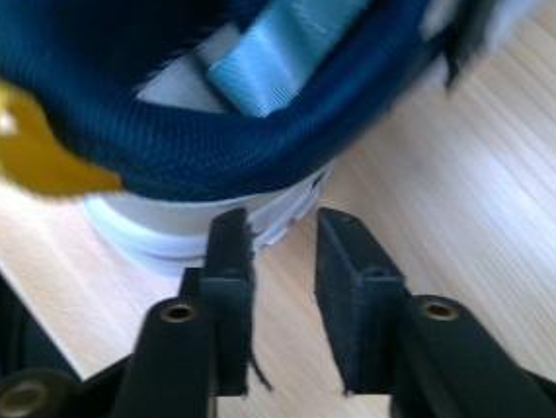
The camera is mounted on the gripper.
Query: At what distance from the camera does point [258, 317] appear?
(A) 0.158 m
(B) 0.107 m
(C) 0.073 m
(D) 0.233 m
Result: A
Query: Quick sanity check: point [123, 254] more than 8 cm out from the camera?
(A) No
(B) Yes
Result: B
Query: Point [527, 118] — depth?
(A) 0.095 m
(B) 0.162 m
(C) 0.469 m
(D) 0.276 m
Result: B
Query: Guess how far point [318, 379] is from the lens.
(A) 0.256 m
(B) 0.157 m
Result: B
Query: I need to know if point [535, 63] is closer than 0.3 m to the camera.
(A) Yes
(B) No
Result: A
